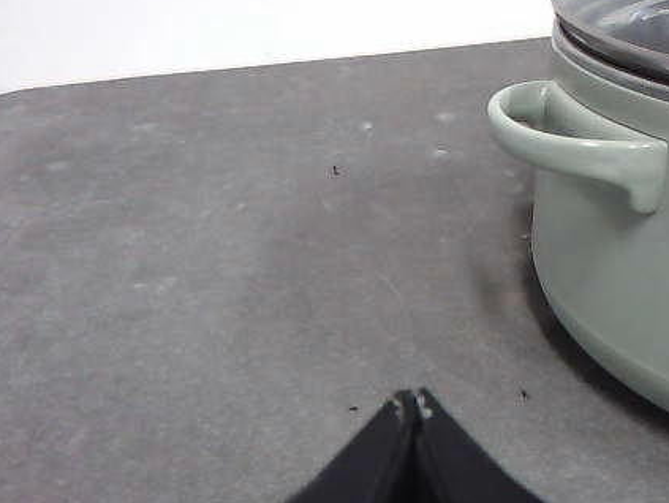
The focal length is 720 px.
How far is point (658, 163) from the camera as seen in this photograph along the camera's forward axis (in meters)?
0.211

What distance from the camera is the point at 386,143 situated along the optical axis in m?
0.552

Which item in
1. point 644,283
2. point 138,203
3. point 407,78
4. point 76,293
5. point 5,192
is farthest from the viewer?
point 407,78

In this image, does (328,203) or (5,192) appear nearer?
(328,203)

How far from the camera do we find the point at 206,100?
2.255 feet

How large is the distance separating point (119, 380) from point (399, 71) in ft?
1.523

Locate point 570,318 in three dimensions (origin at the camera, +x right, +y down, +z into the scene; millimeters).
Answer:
(97, 28, 288)

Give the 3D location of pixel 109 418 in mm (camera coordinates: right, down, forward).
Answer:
(-94, 71, 315)

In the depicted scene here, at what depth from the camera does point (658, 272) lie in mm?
229

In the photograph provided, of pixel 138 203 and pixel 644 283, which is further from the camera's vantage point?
pixel 138 203

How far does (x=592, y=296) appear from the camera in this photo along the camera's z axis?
26.5 centimetres

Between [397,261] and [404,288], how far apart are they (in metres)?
0.028

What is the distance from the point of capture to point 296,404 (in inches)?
12.14

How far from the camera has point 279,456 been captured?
0.928ft

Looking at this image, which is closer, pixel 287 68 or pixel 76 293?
pixel 76 293

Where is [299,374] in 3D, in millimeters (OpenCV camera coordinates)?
(-15, 55, 325)

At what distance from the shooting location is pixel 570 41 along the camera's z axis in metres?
0.252

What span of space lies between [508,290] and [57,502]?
0.723ft

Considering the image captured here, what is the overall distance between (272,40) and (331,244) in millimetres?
399

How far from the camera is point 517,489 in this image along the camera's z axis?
90 mm

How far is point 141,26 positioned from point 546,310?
55.6 centimetres

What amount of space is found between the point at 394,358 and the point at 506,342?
53 mm

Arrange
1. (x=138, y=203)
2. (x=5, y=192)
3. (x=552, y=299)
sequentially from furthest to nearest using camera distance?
(x=5, y=192)
(x=138, y=203)
(x=552, y=299)
